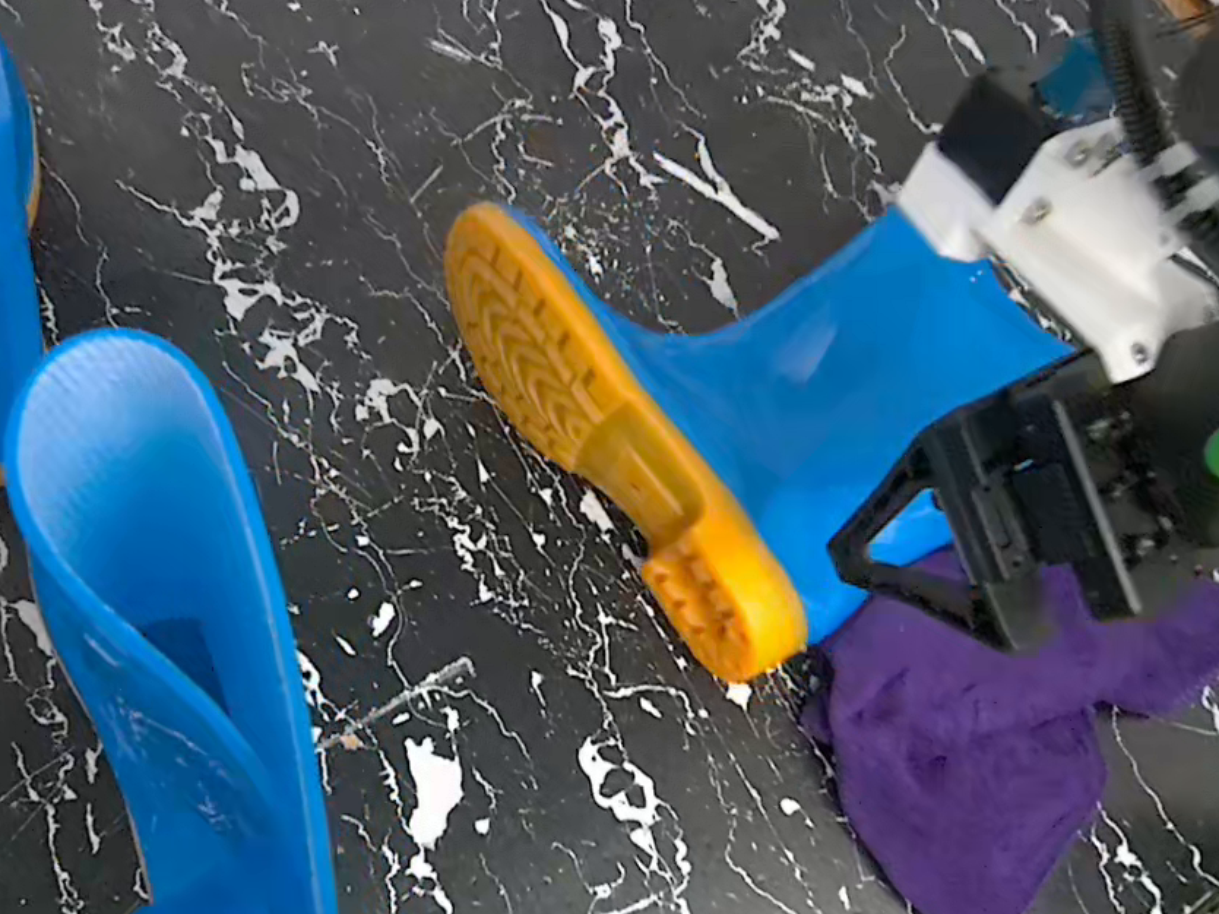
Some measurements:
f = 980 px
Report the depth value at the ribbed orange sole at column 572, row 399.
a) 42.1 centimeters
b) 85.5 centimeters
a
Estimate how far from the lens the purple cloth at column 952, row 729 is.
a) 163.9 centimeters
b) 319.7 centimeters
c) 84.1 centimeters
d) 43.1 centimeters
d
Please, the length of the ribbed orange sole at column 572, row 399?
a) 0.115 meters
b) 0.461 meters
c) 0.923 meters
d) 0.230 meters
d
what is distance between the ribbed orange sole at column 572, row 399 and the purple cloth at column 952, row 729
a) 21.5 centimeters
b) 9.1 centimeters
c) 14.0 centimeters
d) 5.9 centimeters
a
